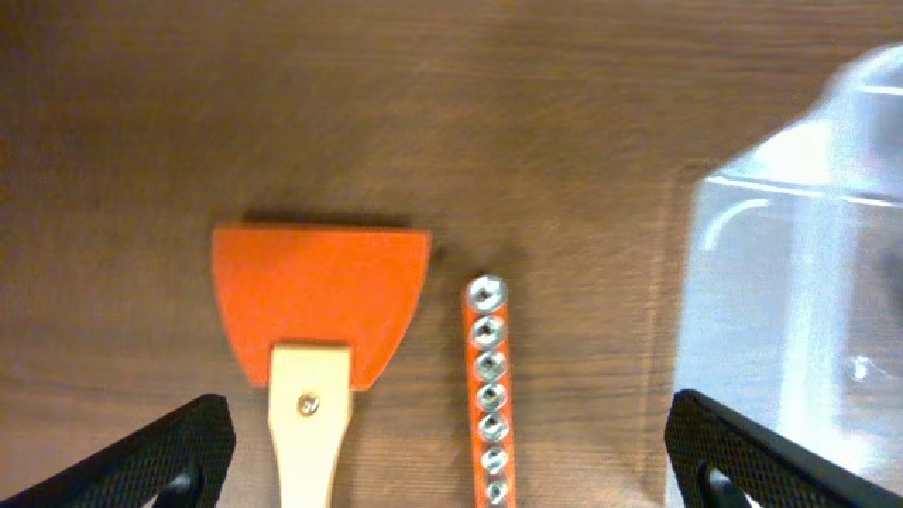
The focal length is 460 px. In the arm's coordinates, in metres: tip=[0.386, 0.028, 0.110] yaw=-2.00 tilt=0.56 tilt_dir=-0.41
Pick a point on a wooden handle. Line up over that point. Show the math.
Wooden handle: at (308, 367)
Going straight down, the gripper lands at: (452, 354)
Offset right in the image ≈ -0.063 m
Offset up in the image ≈ -0.005 m
Image right, in the arm's axes = (cos(yaw), sin(yaw)) = (cos(-2.00), sin(-2.00)) = (-0.416, -0.909)
Image up, in the arm's axes = (-sin(yaw), cos(yaw)) = (0.909, -0.416)
Move = offset right · image right + offset up · image up = -0.063 · (-0.416, -0.909) + (-0.005) · (0.909, -0.416) = (0.022, 0.059) m
Goal = tip + move = (0.386, 0.028) + (0.022, 0.059) = (0.408, 0.087) m
Length of the move = √(0.022² + 0.059²) = 0.063 m
Lined up before the move (within 0.02 m)? 0.063 ≥ 0.02, so no
